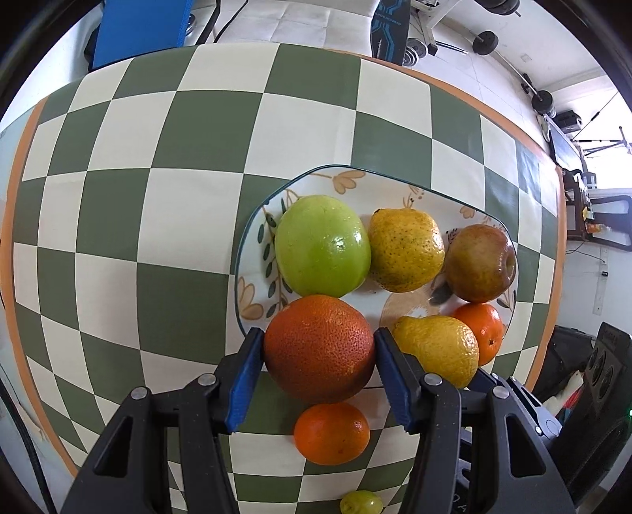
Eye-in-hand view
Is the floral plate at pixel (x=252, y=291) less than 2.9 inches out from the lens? No
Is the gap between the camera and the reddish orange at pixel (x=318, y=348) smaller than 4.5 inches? Yes
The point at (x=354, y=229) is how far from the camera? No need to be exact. Around 5 inches
